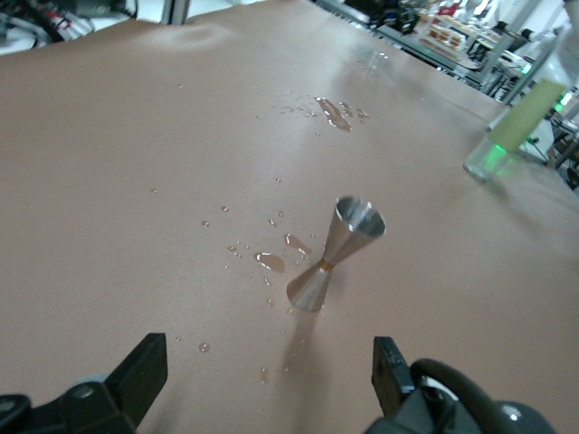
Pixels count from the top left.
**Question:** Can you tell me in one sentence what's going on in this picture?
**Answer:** A metal hourglass-shaped jigger stands on a tan table dotted with spilled liquid, with black gripper parts at the bottom edge and a cluttered workspace in the background.

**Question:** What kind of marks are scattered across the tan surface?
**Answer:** Clear droplets and small puddles

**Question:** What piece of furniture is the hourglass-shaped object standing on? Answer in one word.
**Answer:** Table

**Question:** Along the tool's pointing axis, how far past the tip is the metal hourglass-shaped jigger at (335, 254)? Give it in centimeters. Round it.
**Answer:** 16 centimeters

